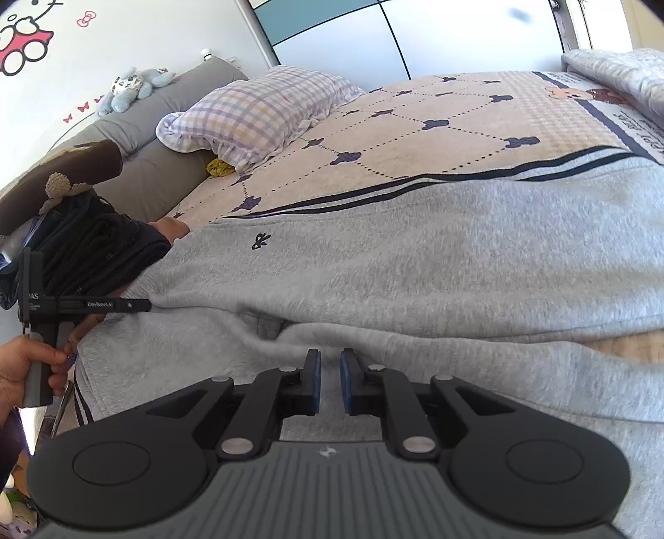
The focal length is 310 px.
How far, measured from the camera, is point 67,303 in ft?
0.813

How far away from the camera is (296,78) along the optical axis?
932 millimetres

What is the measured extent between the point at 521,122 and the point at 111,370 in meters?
0.713

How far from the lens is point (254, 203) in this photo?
537mm

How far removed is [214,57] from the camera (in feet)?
3.543

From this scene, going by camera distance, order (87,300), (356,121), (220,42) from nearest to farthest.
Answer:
(87,300), (356,121), (220,42)

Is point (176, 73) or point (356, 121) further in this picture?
point (176, 73)

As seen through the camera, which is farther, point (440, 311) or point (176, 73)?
point (176, 73)

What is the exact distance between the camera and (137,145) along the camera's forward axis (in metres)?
0.764

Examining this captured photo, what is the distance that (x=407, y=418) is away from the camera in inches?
2.58

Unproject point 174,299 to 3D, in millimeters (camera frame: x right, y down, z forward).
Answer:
(-177, 20, 326)

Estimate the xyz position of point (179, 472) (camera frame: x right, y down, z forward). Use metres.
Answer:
(-0.028, 0.036, 0.045)

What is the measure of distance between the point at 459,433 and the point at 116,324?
1.369ft

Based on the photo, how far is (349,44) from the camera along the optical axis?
1315mm

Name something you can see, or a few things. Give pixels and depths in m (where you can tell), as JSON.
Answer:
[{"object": "lilac blanket", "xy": [623, 71]}, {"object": "checked pillow", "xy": [257, 116], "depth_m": 0.760}]

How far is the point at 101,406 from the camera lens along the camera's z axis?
237 mm

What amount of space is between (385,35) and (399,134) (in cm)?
120.0

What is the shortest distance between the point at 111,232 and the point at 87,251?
5.3 centimetres
